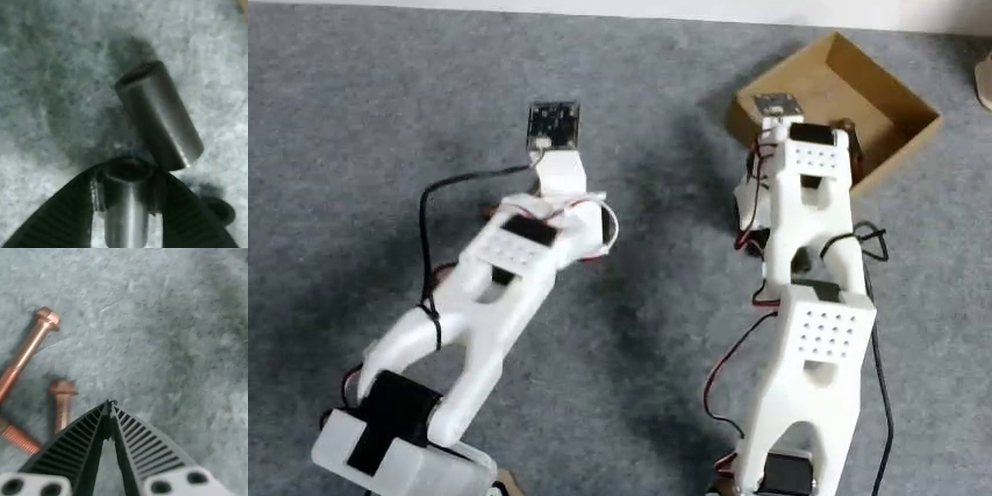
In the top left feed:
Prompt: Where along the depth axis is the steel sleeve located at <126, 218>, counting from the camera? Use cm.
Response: 10.4 cm

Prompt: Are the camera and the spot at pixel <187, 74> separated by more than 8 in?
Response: no

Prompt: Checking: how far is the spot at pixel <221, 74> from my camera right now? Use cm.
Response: 9.3 cm

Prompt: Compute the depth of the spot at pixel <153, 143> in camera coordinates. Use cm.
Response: 9.1 cm

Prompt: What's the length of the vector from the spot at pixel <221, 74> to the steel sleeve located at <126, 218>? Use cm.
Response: 5.9 cm

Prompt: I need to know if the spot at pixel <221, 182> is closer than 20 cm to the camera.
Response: yes

